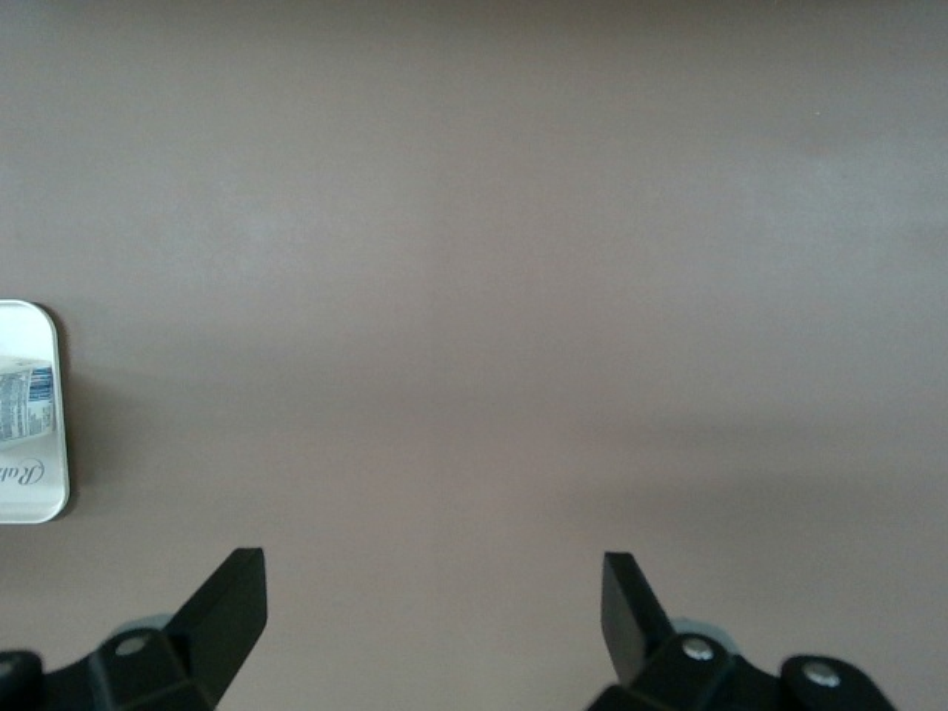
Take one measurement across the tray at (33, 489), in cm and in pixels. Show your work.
Real size ≈ 21.6 cm
Edges: (35, 305), (35, 523)
Apparent size = 523 - 305 = 218 px
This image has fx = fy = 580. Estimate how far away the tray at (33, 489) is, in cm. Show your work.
Distance = focal length * real size / apparent size = 580 * 21.6 / 218 = 57.5 cm
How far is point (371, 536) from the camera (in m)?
0.57
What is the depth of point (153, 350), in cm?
55.3
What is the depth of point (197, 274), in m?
0.55
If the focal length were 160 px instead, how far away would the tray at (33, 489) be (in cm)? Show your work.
Distance = focal length * real size / apparent size = 160 * 21.6 / 218 = 15.9 cm
